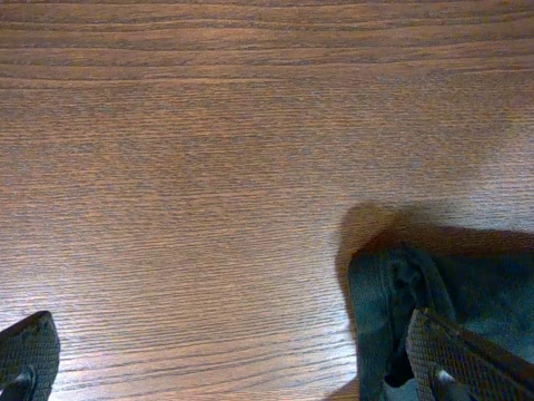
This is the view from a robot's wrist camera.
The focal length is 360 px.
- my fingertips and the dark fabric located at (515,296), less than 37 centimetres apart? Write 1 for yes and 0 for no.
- 1
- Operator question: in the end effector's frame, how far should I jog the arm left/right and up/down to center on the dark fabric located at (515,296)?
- 14.9 centimetres right / 5.7 centimetres down
